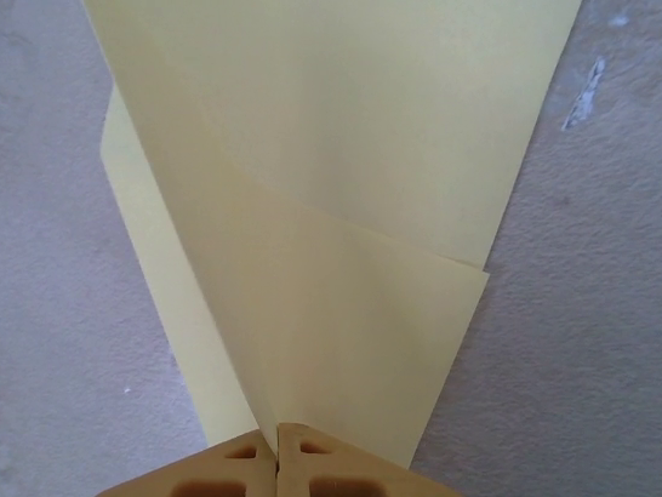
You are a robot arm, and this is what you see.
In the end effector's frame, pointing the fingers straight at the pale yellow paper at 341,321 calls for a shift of 1.2 centimetres right and 2.1 centimetres up.
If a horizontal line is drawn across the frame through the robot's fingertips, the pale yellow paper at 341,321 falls above it.
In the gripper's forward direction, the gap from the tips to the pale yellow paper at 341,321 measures 1.4 centimetres.
